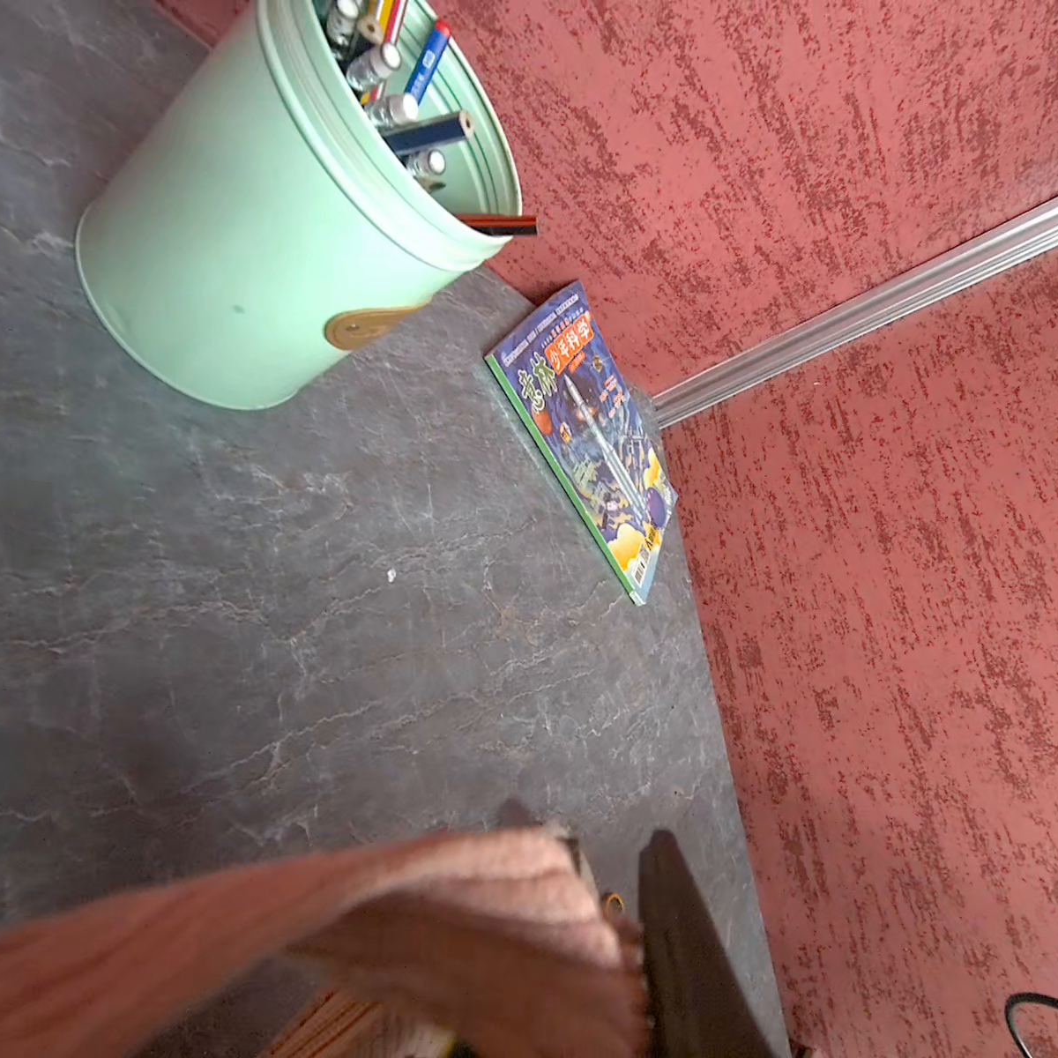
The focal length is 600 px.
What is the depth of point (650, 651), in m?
0.583
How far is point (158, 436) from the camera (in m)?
0.254
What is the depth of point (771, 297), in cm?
69.8
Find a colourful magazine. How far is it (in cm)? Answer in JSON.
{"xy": [555, 368], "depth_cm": 56.4}
